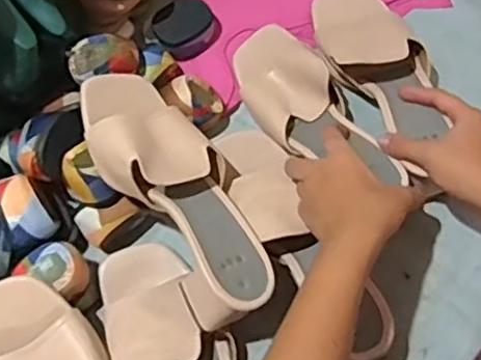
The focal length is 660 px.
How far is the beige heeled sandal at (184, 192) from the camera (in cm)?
56.2
